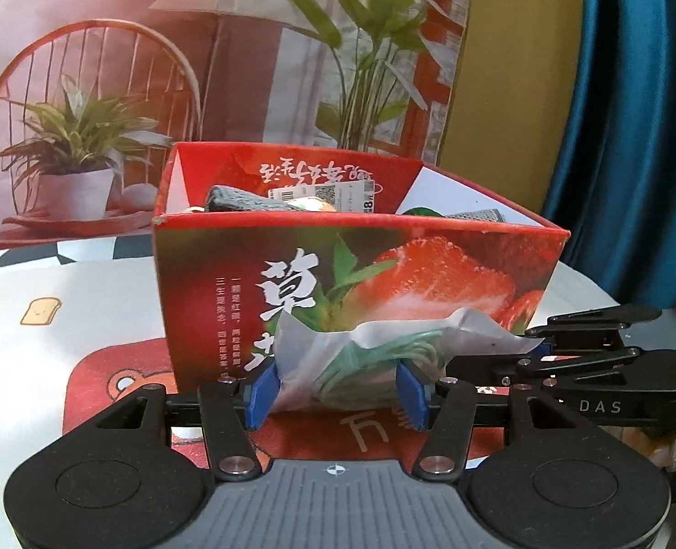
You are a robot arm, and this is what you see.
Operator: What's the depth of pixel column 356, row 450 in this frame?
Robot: In camera coordinates, pixel column 356, row 450 has a depth of 18.7 cm.
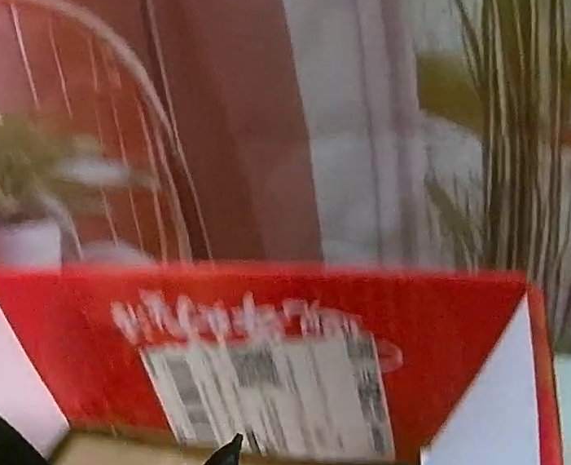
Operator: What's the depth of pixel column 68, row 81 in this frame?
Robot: In camera coordinates, pixel column 68, row 81 has a depth of 52.2 cm.
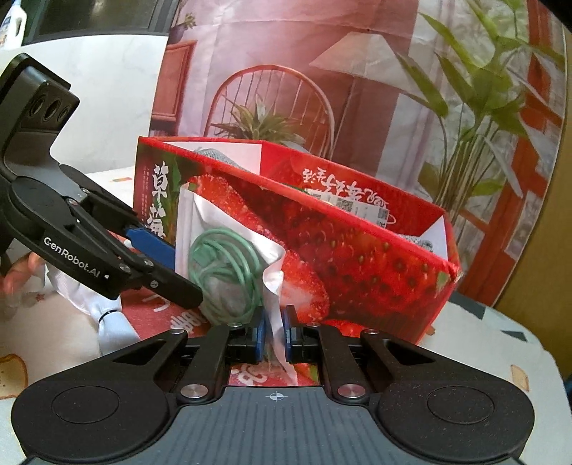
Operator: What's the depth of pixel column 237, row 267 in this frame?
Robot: In camera coordinates, pixel column 237, row 267 has a depth of 15.0 cm.
